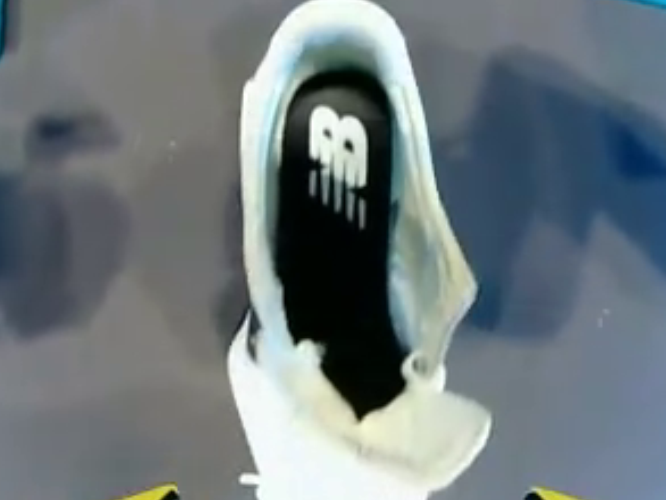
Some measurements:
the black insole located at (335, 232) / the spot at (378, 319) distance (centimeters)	4.9
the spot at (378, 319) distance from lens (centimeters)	24.0
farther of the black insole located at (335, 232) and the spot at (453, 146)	spot at (453, 146)
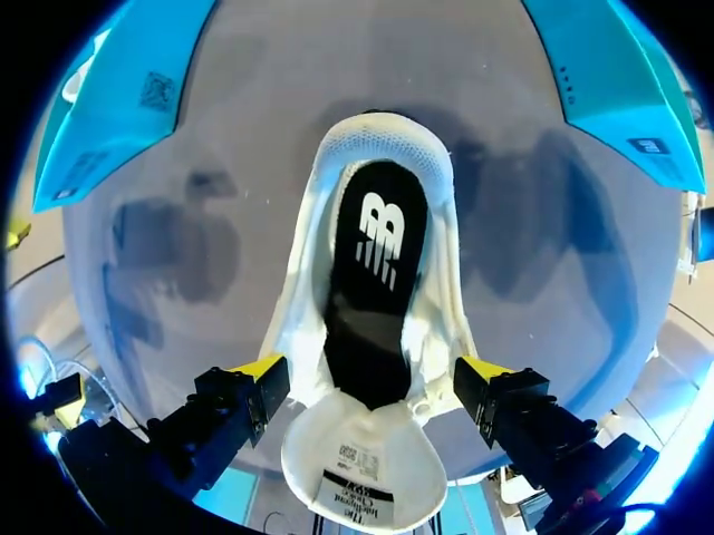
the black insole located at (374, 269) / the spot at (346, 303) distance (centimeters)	3.1
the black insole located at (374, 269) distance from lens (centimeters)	15.1
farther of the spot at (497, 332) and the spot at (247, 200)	spot at (497, 332)
